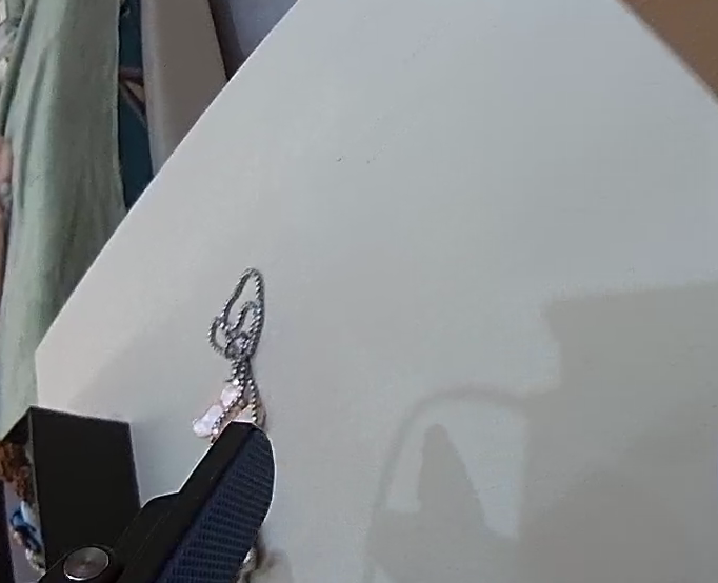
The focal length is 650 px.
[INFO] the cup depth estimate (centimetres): No cup in view
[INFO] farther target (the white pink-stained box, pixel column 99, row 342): Not in the image
